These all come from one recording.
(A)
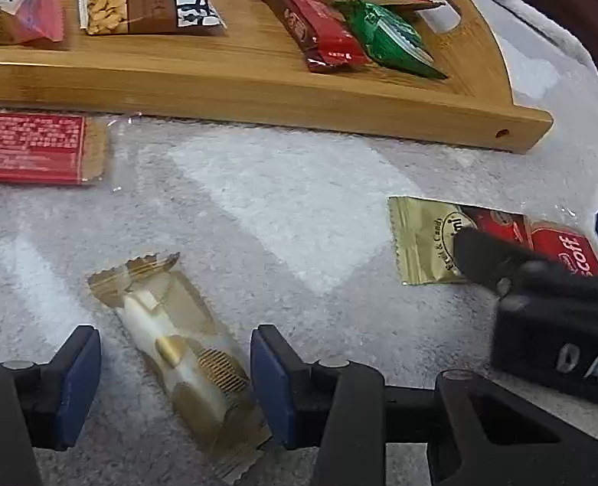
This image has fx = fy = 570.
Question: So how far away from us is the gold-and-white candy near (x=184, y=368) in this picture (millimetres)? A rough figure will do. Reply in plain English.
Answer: The gold-and-white candy near (x=184, y=368) appears at a camera distance of 144 millimetres.

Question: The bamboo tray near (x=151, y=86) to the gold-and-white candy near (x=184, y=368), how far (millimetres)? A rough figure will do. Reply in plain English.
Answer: Measured point to point, the bamboo tray near (x=151, y=86) and the gold-and-white candy near (x=184, y=368) are 123 millimetres apart.

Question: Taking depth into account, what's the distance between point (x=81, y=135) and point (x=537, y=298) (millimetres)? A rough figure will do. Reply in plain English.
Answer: The 3D distance between point (x=81, y=135) and point (x=537, y=298) comes to 171 millimetres.

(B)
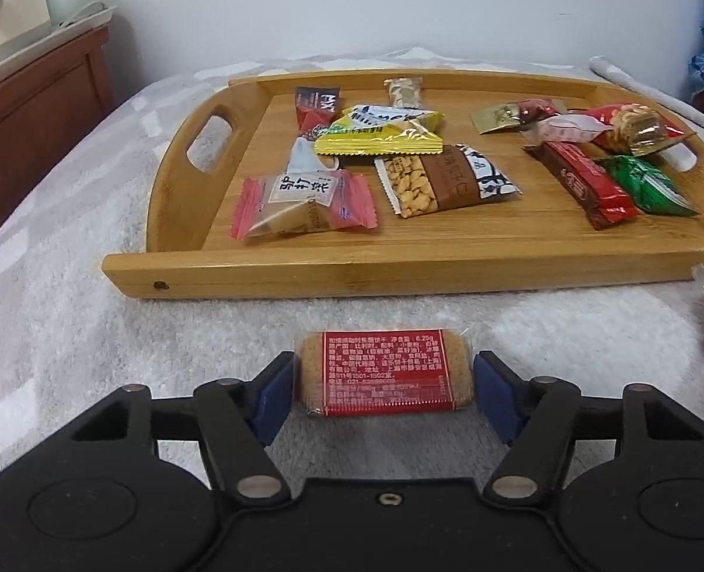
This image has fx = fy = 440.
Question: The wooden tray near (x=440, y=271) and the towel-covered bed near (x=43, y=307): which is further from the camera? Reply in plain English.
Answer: Of the wooden tray near (x=440, y=271) and the towel-covered bed near (x=43, y=307), the more remote from the camera is the towel-covered bed.

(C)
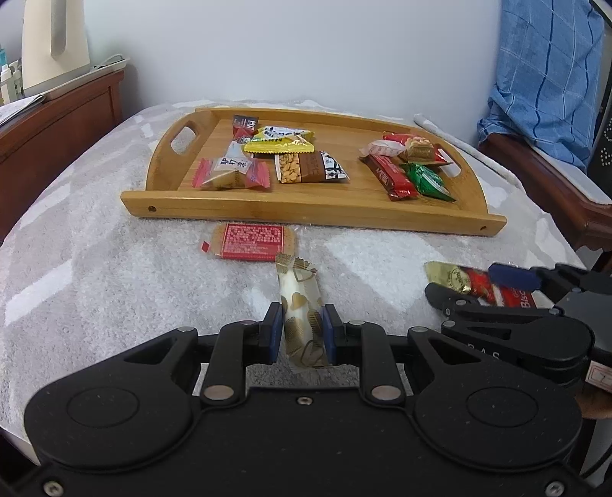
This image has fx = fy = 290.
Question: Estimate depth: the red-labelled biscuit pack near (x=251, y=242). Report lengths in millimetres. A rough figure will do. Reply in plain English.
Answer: Looking through the camera, the red-labelled biscuit pack near (x=251, y=242) is about 219 millimetres away.

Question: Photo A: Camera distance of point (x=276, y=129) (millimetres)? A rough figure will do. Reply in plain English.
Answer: Point (x=276, y=129) appears at a camera distance of 251 millimetres.

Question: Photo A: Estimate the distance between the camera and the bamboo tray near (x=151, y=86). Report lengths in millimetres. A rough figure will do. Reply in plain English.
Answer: The camera is separated from the bamboo tray near (x=151, y=86) by 217 millimetres.

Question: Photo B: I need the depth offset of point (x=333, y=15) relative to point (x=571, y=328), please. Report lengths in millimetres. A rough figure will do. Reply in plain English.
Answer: Relative to point (x=571, y=328), point (x=333, y=15) is further back by 361 millimetres.

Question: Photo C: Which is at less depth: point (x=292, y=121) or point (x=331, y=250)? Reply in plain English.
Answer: Between point (x=331, y=250) and point (x=292, y=121), the nearer to the camera turns out to be point (x=331, y=250).

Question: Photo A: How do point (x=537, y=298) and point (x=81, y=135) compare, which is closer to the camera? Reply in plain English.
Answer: Between point (x=537, y=298) and point (x=81, y=135), the one more in the foreground is point (x=537, y=298).

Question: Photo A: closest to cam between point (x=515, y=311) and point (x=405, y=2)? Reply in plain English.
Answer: In the comparison between point (x=515, y=311) and point (x=405, y=2), the closer to the camera is point (x=515, y=311).

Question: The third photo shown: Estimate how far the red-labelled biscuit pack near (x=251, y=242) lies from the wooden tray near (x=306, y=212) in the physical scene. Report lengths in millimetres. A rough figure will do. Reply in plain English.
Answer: The red-labelled biscuit pack near (x=251, y=242) lies at a distance from the wooden tray near (x=306, y=212) of about 52 millimetres.

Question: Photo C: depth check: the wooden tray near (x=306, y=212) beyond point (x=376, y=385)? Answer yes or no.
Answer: yes

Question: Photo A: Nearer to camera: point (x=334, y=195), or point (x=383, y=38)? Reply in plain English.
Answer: Point (x=334, y=195) and point (x=383, y=38) differ in depth, and the closer of them is point (x=334, y=195).

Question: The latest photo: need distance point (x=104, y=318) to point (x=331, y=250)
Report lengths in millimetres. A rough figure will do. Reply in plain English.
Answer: Measured in 3D, the distance from point (x=104, y=318) to point (x=331, y=250) is 185 millimetres.

